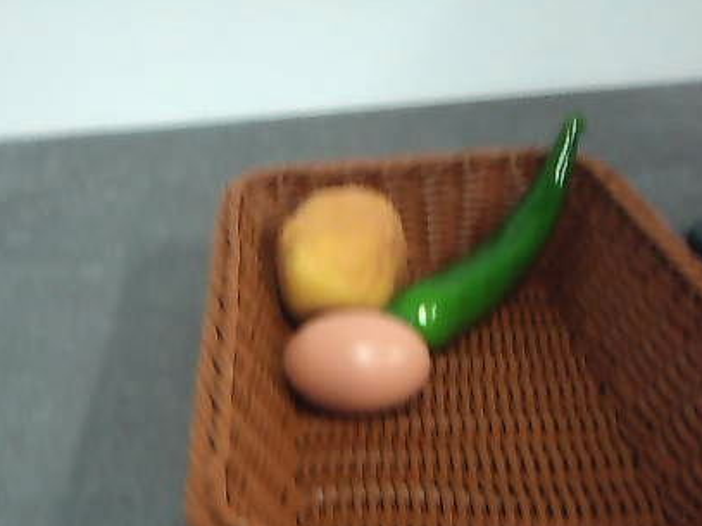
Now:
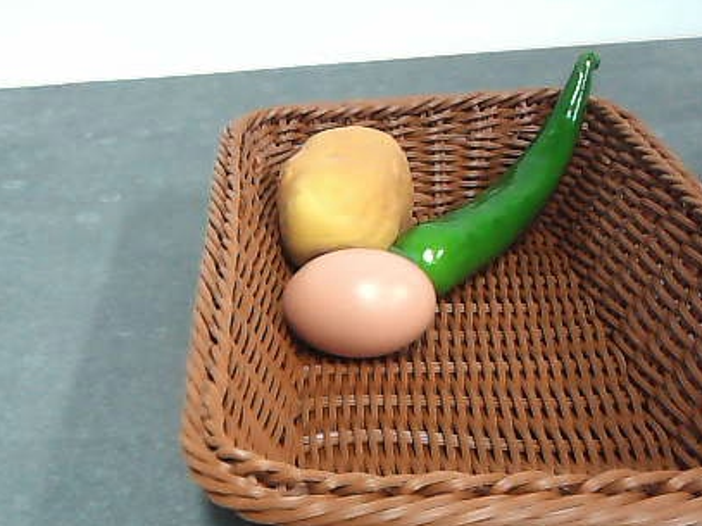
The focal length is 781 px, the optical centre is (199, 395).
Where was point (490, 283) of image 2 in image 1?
[484, 335]
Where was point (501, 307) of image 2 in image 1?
[494, 360]
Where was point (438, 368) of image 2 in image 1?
[434, 423]
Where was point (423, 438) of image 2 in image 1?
[420, 497]
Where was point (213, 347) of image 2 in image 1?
[214, 415]
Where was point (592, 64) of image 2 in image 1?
[578, 127]
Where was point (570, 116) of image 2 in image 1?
[557, 178]
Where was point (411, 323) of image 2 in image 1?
[406, 382]
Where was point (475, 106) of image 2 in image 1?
[466, 168]
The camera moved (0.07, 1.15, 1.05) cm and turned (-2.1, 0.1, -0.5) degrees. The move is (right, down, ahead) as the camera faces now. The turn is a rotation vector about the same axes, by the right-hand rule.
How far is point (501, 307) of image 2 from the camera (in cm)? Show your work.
In image 1: (494, 360)
Lens distortion: small
Without the rotation = (494, 360) rotated by (2.1, -0.1, 0.5) degrees = (494, 334)
Shift in y = 334 − 307 = 27 px
Pixels from centre = 334 − 395 = -61 px
Depth = (focal length × move down − pixels from centre × move ahead) / shift = (781 × 1.15 − (-61) × 1.05) / 27 = (898.15 − (-64.05)) / 27 = 962.2 / 27 = 35.6 cm
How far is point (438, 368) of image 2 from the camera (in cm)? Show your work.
In image 1: (434, 423)
Lens distortion: small
Without the rotation = (434, 423) rotated by (2.1, -0.1, 0.5) degrees = (432, 396)
Shift in y = 396 − 368 = 28 px
Pixels from centre = 396 − 395 = 1 px
Depth = (focal length × move down − pixels from centre × move ahead) / shift = (781 × 1.15 − 1 × 1.05) / 28 = (898.15 − 1.05) / 28 = 897.1 / 28 = 32.0 cm
